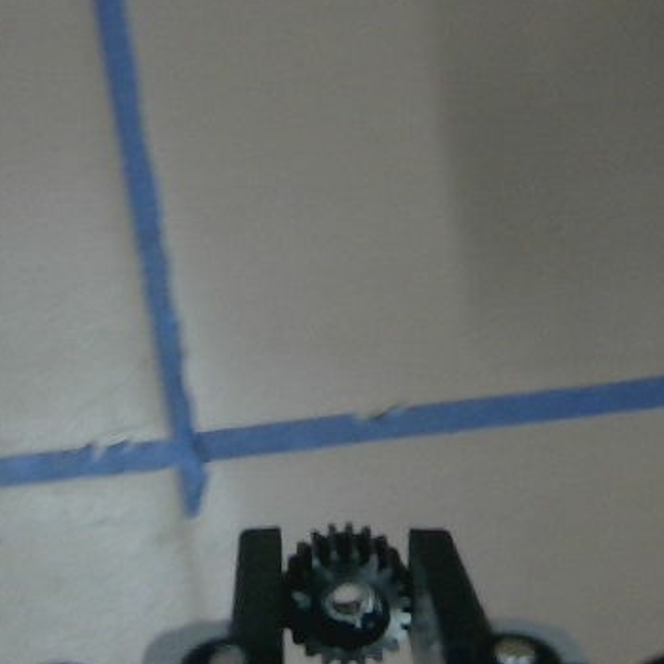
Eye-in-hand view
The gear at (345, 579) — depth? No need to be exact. ~15 cm.
